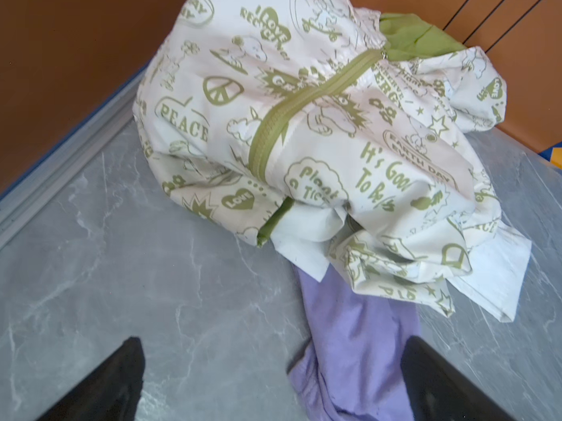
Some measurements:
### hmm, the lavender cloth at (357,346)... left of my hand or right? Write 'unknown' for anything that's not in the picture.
right

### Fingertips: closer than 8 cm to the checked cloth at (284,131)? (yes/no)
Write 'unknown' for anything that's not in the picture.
unknown

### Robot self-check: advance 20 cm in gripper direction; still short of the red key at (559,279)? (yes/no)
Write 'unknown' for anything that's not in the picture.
unknown

